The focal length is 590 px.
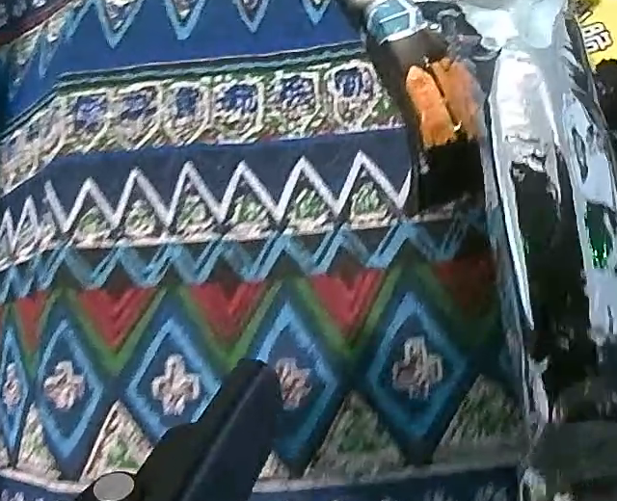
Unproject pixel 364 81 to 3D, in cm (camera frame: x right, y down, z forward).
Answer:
(1.7, -5.4, 18.3)

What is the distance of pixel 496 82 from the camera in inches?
5.06

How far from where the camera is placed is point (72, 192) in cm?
18.3

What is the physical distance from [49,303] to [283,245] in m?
0.078

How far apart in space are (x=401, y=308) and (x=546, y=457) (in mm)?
59

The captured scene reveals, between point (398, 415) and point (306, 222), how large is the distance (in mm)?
62

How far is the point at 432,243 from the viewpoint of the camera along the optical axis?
0.556 feet

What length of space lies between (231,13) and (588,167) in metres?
0.134

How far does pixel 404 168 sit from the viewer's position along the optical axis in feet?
0.576

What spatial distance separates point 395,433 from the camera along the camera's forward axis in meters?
0.158

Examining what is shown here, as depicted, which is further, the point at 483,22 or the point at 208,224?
the point at 208,224

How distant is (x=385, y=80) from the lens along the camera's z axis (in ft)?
0.561

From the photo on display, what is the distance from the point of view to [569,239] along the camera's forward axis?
4.78 inches

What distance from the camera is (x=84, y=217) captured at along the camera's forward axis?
0.182 meters

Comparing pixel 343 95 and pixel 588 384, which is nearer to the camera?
pixel 588 384

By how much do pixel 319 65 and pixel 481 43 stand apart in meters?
0.068

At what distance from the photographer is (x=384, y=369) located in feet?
0.536

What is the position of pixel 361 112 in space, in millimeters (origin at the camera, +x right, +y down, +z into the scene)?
(16, -43, 181)

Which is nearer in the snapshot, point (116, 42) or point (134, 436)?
point (134, 436)

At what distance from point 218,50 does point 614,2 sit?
12.9 cm

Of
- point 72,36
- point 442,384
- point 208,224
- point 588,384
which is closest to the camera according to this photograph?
point 588,384

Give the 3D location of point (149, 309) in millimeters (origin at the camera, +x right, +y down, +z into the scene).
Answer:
(-48, 18, 174)

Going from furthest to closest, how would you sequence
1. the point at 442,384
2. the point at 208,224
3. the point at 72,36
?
1. the point at 72,36
2. the point at 208,224
3. the point at 442,384
